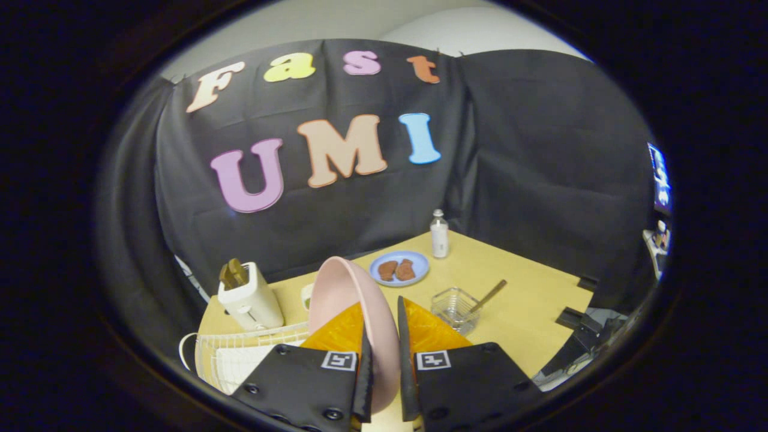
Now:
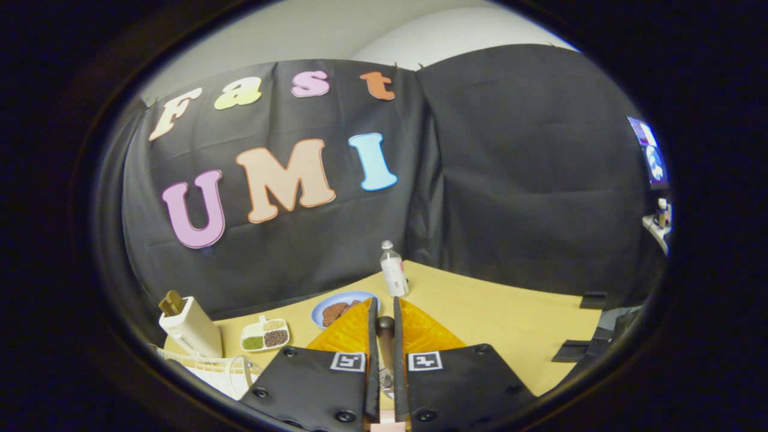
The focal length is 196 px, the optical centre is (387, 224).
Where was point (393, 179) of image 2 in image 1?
[437, 155]
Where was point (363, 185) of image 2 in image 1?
[411, 158]
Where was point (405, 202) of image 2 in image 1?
[446, 176]
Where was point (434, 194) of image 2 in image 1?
[468, 172]
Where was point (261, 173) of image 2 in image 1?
[322, 143]
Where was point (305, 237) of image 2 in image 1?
[359, 203]
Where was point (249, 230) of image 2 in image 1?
[304, 195]
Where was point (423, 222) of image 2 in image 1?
[457, 195]
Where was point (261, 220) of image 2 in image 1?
[320, 185]
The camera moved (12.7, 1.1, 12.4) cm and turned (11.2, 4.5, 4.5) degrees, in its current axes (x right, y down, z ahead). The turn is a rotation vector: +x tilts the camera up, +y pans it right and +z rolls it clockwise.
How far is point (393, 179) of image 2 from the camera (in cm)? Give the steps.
Same point in image 1: (437, 155)
Lens distortion: too large to triangulate
Depth by eye ≈ 92.7 cm
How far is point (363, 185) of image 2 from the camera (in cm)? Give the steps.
Same point in image 1: (411, 158)
Lens distortion: too large to triangulate
Depth by eye ≈ 85.0 cm
